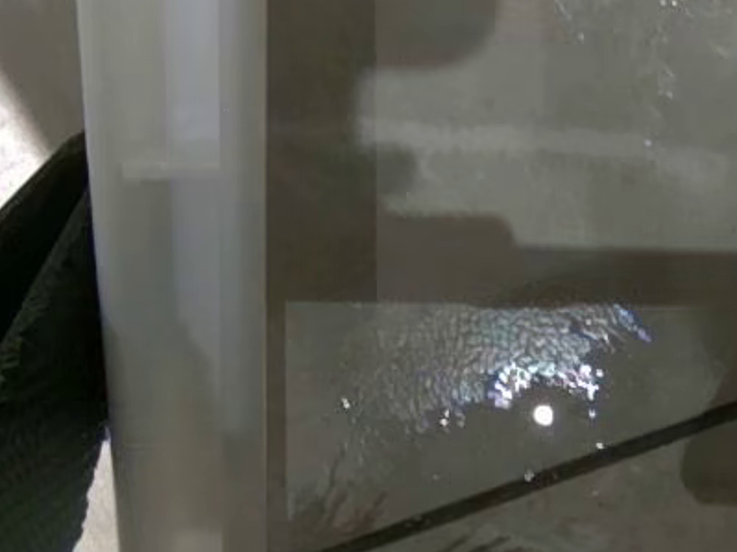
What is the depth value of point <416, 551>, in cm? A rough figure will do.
about 14 cm

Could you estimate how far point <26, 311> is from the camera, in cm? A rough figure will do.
about 10 cm

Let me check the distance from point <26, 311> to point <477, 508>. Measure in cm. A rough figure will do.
about 6 cm

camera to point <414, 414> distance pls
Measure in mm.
about 135 mm

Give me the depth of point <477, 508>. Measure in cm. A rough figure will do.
about 14 cm

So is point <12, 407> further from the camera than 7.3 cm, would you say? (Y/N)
Y

